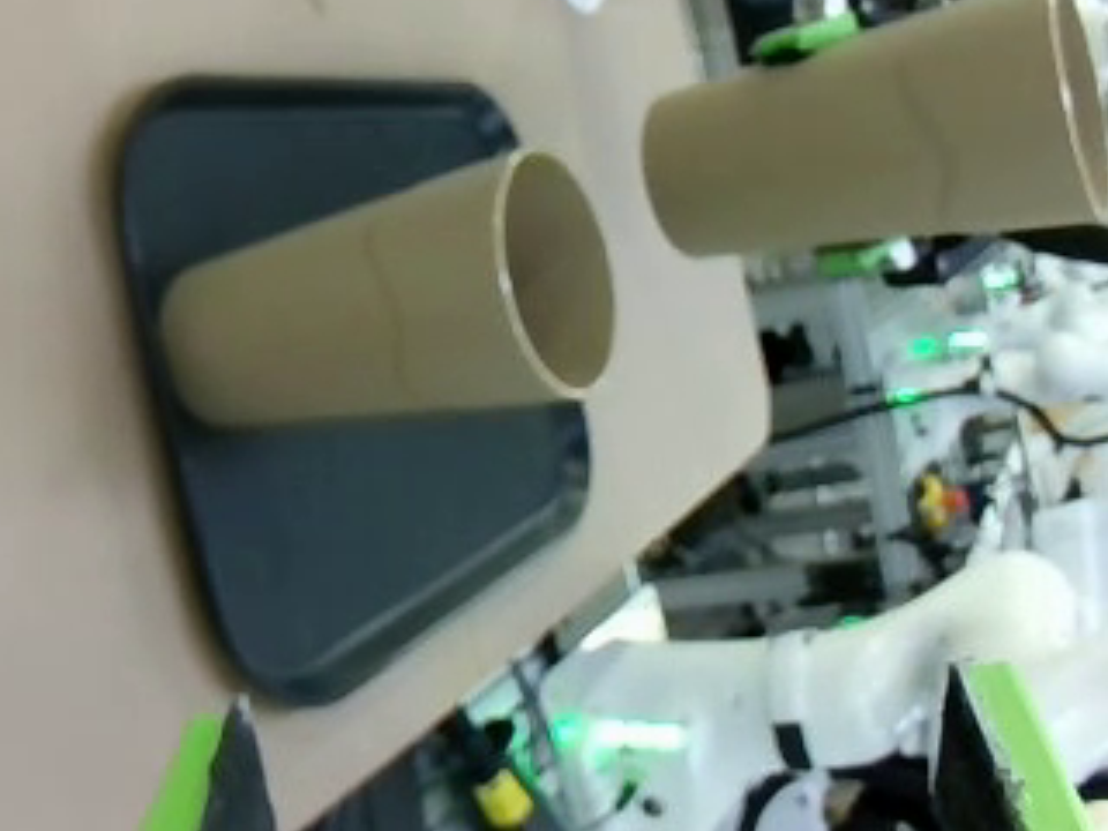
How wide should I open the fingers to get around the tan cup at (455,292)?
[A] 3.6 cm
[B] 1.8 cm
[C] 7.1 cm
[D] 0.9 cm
[C]
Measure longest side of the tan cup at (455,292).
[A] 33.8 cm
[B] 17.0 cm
[B]
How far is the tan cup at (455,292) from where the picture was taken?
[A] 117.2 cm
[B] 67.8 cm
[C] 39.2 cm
[C]
